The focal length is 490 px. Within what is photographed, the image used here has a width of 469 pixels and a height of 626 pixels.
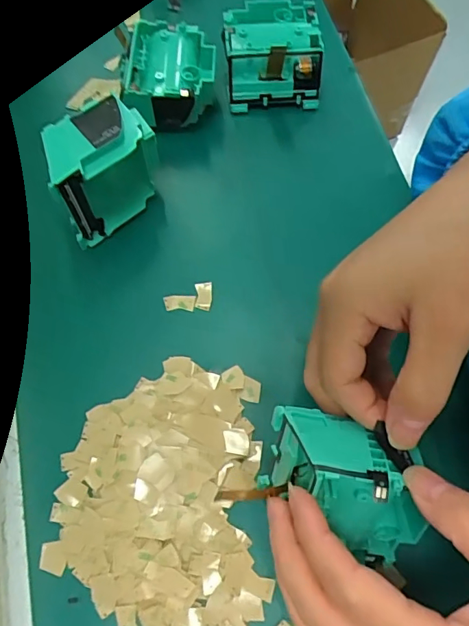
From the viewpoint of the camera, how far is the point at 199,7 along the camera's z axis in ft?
1.421

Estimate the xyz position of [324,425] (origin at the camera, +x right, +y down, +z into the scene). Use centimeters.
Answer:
(4.4, 5.5, 23.8)

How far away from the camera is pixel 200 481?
0.283 m

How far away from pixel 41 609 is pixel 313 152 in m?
0.351

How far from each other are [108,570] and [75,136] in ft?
0.806

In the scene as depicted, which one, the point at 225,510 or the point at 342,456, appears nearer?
the point at 342,456

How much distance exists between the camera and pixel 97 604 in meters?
0.263

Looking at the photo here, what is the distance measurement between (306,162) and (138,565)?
0.981ft

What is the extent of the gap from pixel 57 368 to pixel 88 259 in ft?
0.256

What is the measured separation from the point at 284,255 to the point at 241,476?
16.3cm

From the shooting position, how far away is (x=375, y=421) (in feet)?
0.751

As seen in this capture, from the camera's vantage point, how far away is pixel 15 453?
0.964 ft

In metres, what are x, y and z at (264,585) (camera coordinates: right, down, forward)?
(0.016, 0.148, 0.268)

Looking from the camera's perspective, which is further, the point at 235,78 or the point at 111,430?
the point at 235,78

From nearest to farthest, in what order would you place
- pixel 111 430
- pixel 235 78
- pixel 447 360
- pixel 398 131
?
pixel 447 360 → pixel 111 430 → pixel 235 78 → pixel 398 131

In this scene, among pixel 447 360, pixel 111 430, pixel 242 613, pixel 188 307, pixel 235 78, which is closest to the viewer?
pixel 447 360

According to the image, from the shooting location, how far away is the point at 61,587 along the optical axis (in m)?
0.267

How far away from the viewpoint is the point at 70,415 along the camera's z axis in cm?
30.3

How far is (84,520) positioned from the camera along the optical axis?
276mm

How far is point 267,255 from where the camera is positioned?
1.200 ft

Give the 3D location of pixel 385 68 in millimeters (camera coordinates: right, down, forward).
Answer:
(296, -478, 961)

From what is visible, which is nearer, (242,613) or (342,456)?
(342,456)

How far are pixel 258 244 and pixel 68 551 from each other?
23.4 centimetres
